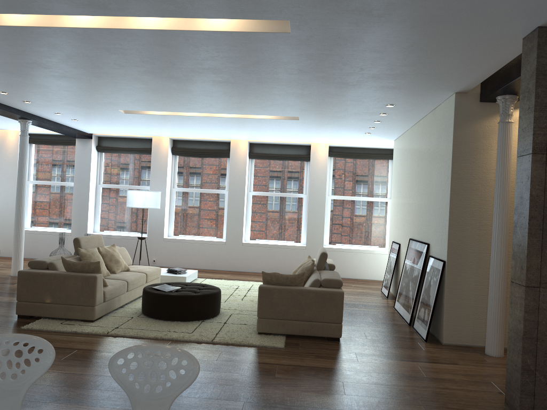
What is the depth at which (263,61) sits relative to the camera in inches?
189

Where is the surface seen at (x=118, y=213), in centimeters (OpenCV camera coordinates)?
(-372, 21, 1140)

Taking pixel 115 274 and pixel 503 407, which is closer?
pixel 503 407

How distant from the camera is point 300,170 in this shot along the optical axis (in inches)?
438

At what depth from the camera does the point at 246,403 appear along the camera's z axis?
365 cm

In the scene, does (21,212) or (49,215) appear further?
(49,215)

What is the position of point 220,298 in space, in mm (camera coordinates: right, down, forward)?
(-720, 1262, 6415)

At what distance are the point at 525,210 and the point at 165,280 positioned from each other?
21.0 ft

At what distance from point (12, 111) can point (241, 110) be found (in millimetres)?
4029

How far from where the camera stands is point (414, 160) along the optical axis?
7628 mm

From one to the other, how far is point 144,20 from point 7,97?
14.5 ft

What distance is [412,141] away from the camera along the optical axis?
25.9 feet

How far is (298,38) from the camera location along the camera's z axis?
4100 mm

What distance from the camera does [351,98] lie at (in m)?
6.20

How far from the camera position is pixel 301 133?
9.27 meters

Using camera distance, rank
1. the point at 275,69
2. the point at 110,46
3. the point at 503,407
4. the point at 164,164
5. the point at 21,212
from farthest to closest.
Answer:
the point at 164,164 > the point at 21,212 > the point at 275,69 > the point at 110,46 > the point at 503,407

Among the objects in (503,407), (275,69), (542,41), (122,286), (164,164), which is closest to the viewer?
(542,41)

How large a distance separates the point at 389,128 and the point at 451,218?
10.1 ft

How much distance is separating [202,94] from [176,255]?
543cm

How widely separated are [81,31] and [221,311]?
4010 mm

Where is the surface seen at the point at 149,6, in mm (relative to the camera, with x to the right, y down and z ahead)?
(-939, -1507, 3598)

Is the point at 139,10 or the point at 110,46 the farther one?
the point at 110,46

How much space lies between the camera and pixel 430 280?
19.9ft
